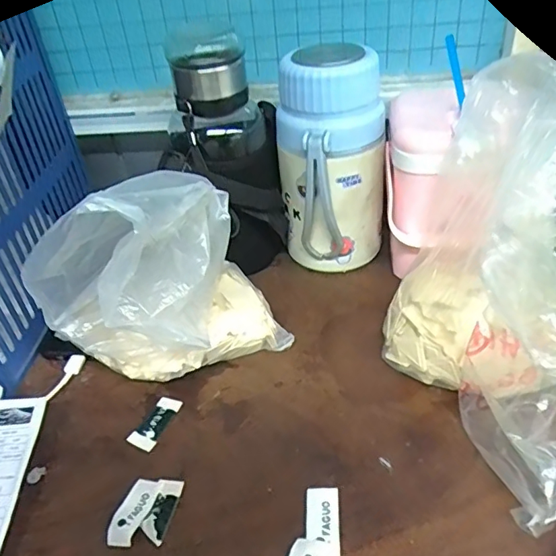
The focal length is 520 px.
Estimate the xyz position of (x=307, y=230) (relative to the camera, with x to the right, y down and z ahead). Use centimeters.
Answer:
(2.7, -4.4, 48.0)

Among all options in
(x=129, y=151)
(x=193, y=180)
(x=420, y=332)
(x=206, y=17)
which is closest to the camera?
(x=193, y=180)

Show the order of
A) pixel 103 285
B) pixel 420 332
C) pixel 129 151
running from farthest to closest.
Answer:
pixel 129 151, pixel 420 332, pixel 103 285

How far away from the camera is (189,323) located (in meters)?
0.352

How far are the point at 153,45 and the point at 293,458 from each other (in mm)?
400

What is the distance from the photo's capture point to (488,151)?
371 millimetres

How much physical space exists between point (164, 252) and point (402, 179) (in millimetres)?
219

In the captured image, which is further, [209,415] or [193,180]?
[209,415]

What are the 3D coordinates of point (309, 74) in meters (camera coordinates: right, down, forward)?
(0.025, -0.162, 0.411)

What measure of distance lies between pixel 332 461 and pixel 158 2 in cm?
42.9

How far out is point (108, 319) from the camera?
316mm

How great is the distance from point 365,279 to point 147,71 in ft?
0.979

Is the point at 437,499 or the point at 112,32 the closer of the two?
the point at 437,499

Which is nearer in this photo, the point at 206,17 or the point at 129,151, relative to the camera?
the point at 206,17

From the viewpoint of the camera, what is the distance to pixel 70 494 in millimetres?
353

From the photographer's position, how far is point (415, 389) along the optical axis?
0.398 m

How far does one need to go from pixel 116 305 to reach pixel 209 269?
0.069 meters

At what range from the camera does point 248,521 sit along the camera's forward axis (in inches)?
12.99

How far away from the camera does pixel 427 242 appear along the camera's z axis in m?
0.433

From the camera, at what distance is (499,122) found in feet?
1.179

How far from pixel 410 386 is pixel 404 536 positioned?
116mm

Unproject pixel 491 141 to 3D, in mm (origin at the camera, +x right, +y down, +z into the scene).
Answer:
(151, -97, 367)

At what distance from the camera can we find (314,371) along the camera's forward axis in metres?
0.420
